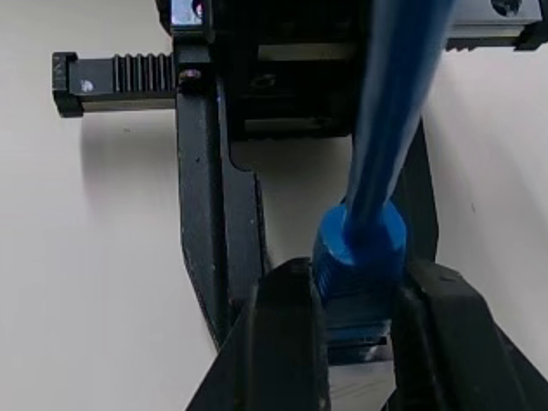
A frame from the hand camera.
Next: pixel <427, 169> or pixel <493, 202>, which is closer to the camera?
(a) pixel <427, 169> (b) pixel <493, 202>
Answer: (a) pixel <427, 169>
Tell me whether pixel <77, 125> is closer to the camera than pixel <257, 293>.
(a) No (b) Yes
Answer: (a) No
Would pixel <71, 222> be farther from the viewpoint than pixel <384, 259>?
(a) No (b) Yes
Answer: (b) Yes
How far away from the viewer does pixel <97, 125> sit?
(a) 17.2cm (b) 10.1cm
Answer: (a) 17.2cm
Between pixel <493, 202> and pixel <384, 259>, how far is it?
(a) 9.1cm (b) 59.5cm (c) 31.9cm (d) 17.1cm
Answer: (a) 9.1cm
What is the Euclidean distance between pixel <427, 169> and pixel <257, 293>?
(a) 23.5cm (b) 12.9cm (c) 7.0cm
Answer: (c) 7.0cm
